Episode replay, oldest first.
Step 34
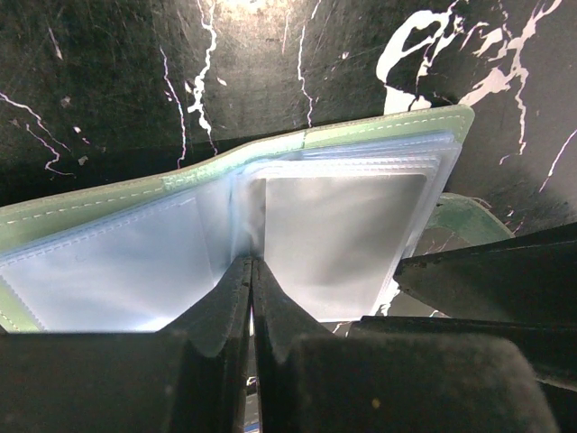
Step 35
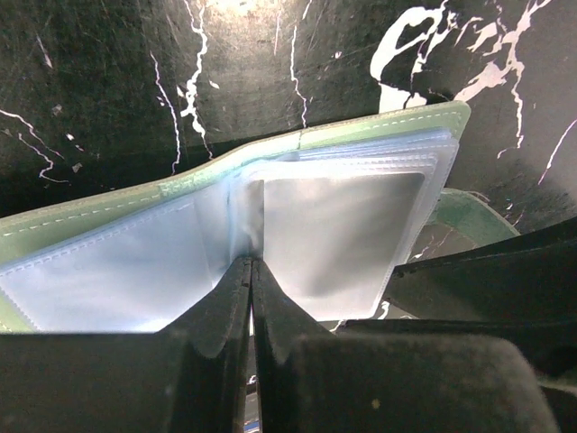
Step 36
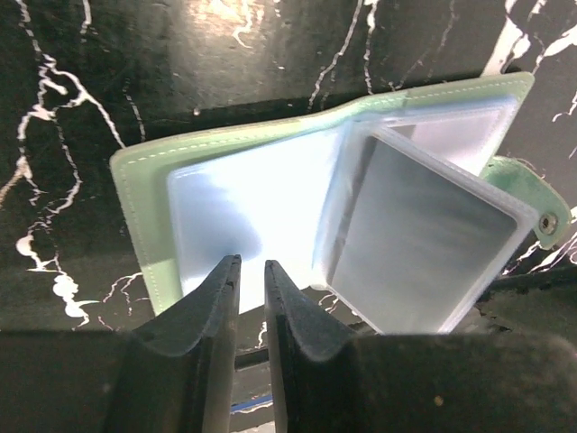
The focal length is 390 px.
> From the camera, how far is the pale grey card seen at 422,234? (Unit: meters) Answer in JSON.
{"result_m": 0.136}
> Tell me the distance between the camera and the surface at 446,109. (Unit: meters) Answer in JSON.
{"result_m": 0.150}
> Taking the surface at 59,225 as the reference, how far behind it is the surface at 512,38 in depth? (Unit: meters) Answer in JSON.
{"result_m": 0.022}
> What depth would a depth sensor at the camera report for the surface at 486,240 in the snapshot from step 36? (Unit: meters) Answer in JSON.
{"result_m": 0.120}
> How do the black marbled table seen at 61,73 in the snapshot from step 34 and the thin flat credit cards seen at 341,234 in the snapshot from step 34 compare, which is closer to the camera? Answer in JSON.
{"result": "black marbled table"}
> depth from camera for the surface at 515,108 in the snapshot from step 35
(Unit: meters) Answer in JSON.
{"result_m": 0.144}
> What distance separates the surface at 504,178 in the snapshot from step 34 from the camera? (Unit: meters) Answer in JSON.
{"result_m": 0.172}
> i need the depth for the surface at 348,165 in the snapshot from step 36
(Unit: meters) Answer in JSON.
{"result_m": 0.146}
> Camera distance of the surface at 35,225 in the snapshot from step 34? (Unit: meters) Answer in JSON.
{"result_m": 0.093}
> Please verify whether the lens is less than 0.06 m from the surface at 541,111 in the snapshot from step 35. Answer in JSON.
{"result": false}
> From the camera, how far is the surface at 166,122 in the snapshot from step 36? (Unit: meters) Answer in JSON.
{"result_m": 0.113}
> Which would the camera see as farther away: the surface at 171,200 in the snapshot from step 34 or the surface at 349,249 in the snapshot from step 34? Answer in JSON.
{"result": "surface at 349,249 in the snapshot from step 34"}
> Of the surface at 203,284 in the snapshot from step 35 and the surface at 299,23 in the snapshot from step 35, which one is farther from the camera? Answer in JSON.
{"result": "surface at 203,284 in the snapshot from step 35"}
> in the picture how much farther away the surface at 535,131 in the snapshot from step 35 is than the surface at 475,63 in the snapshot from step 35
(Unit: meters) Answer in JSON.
{"result_m": 0.036}
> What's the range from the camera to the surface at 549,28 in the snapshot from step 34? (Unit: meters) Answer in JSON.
{"result_m": 0.122}
